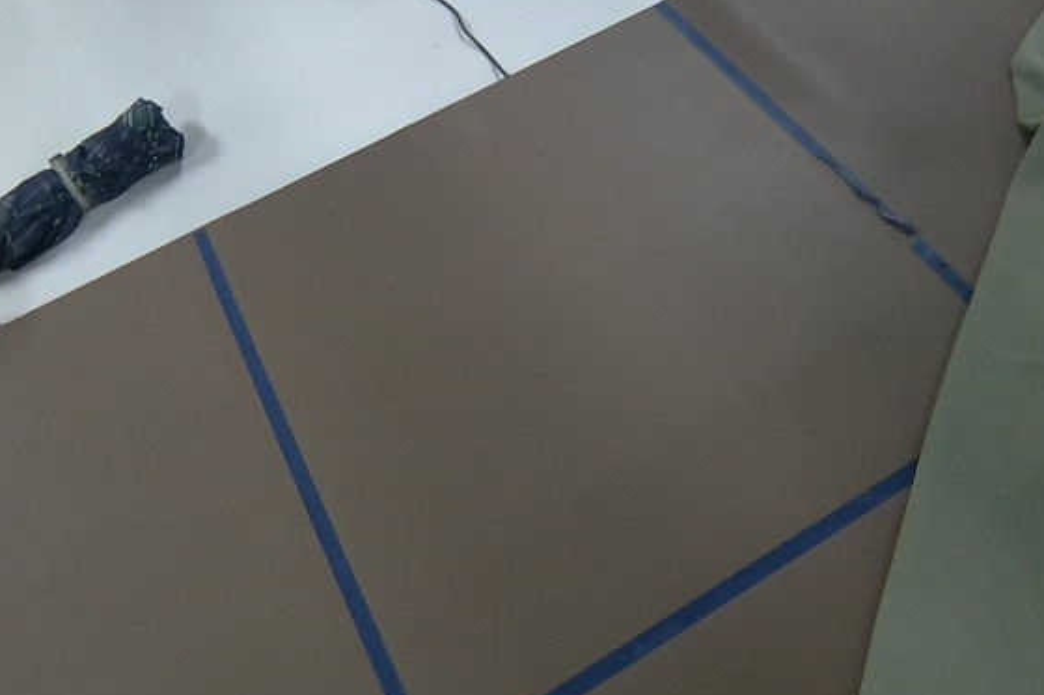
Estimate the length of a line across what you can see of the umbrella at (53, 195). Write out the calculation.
Physical size ~ 5.5 cm
Endpoints: (38, 174), (76, 227)
Size in the image = sqrt((76 - 38)**2 + (227 - 174)**2) = 65 px
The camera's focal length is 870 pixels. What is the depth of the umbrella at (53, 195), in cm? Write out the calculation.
Distance = focal length * physical size / size in the image = 870 * 5.5 / 65 = 73.6 cm
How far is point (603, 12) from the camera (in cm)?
85.8
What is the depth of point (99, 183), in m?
0.769
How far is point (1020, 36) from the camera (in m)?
0.633
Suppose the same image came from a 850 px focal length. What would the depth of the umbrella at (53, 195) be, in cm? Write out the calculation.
Distance = focal length * physical size / size in the image = 850 * 5.5 / 65 = 71.9 cm
